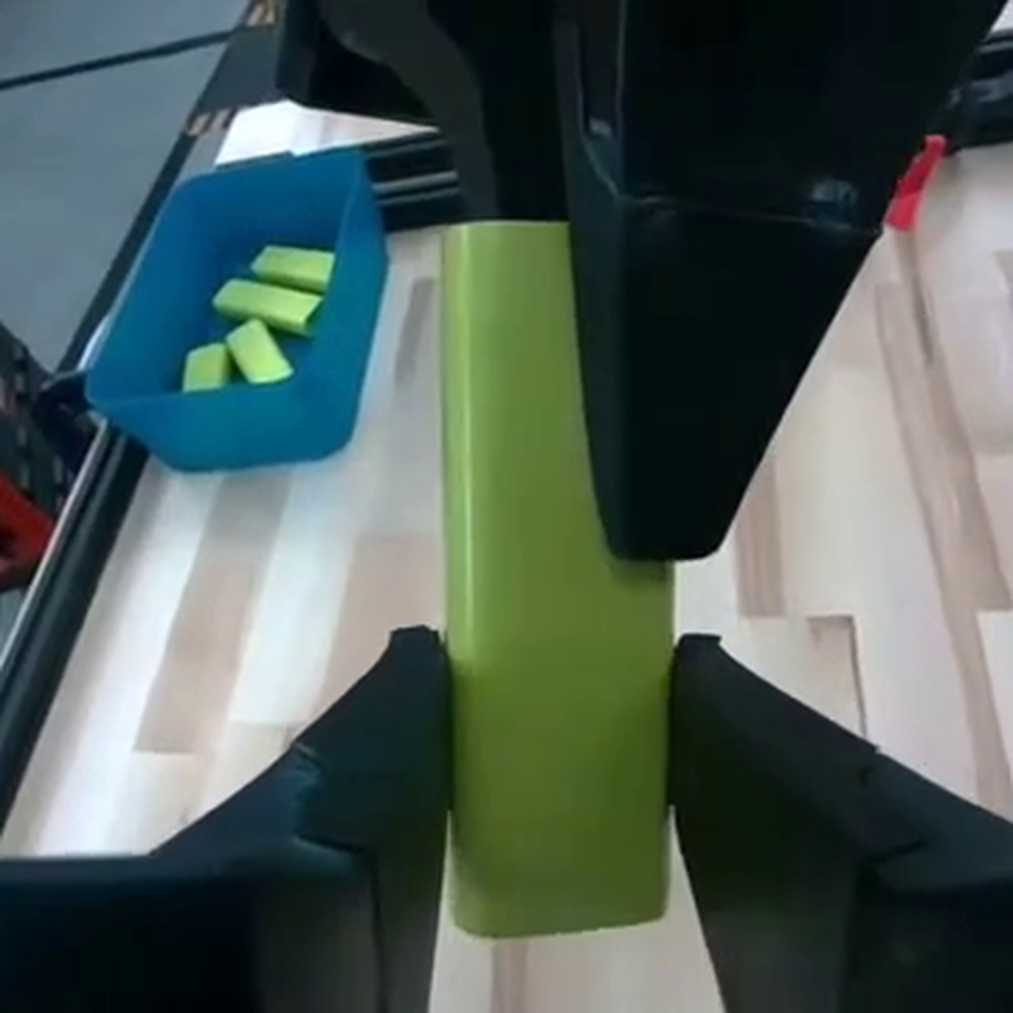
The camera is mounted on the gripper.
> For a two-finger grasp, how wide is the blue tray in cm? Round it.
14 centimeters
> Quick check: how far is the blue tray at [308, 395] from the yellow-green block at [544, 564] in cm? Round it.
36 centimeters
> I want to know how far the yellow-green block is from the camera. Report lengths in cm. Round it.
10 centimeters
